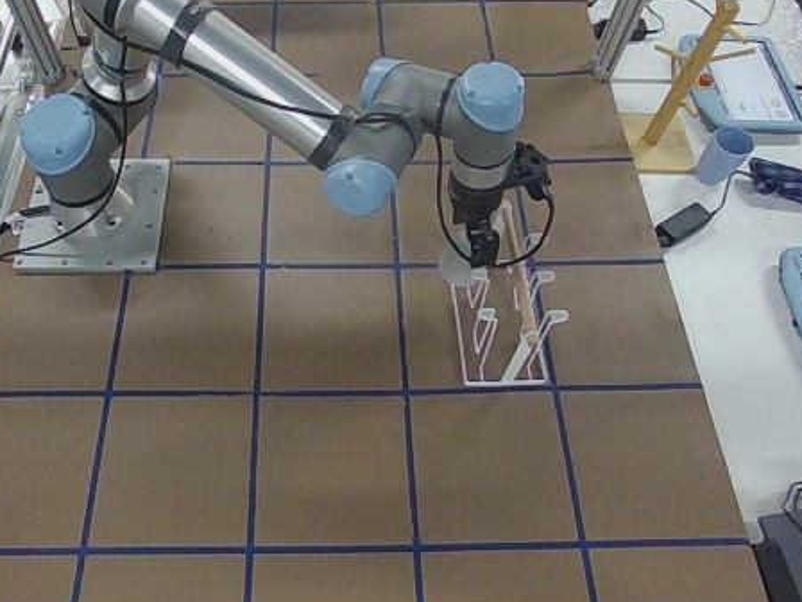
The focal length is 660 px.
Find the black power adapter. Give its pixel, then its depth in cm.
(695, 215), 129.9 cm
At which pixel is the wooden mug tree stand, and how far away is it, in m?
(663, 140), 1.400 m
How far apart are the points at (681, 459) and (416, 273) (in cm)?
50.5
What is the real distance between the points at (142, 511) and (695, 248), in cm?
111.4
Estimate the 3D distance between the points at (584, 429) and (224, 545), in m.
0.573
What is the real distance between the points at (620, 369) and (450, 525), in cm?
38.5
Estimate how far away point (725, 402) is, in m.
1.125
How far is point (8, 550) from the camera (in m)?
0.943
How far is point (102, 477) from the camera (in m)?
1.000
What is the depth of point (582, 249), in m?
1.189
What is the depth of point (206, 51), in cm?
70.9
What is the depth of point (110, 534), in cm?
95.7
